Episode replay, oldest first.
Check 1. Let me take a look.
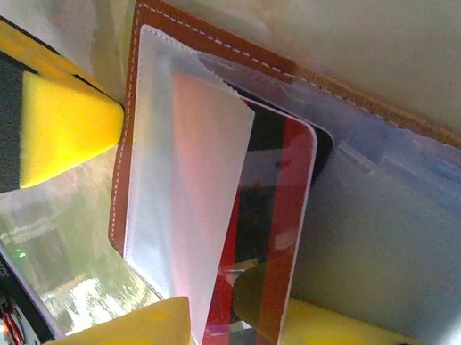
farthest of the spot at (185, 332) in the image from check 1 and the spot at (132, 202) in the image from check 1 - The spot at (132, 202) in the image from check 1
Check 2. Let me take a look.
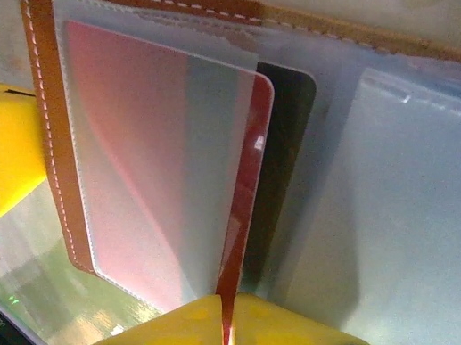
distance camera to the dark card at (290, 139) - 7.5 centimetres
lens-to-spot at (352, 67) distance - 6.4 centimetres
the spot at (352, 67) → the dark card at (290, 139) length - 1.9 centimetres
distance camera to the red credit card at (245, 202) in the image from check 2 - 7.9 centimetres
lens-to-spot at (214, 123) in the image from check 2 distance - 7.5 centimetres
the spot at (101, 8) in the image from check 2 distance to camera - 7.6 centimetres
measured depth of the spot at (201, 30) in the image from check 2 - 7.0 centimetres
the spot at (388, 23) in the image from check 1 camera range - 6.4 centimetres
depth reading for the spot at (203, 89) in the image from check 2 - 7.2 centimetres
